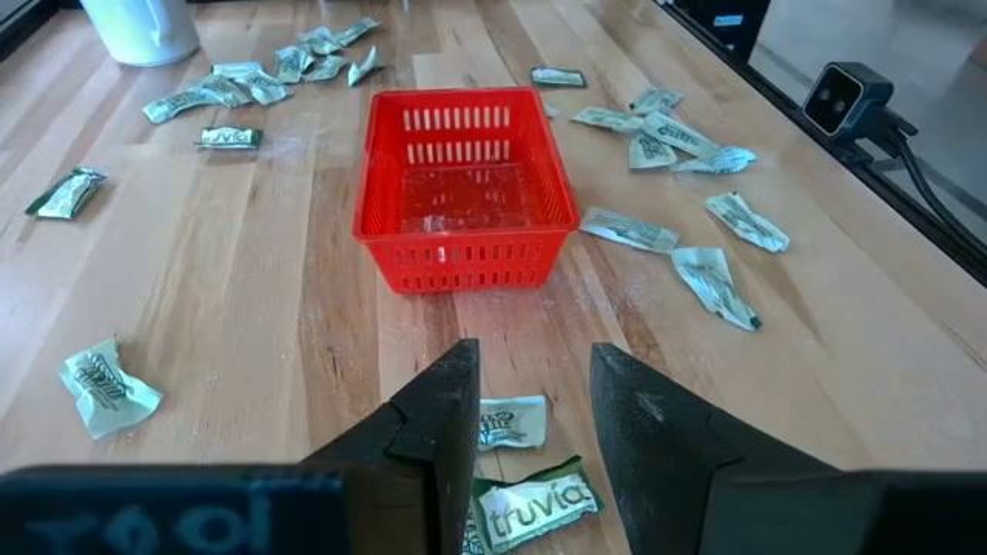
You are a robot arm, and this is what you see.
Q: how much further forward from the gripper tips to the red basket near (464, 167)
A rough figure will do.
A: 11 in
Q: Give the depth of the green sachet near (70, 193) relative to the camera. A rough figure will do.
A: 14 in
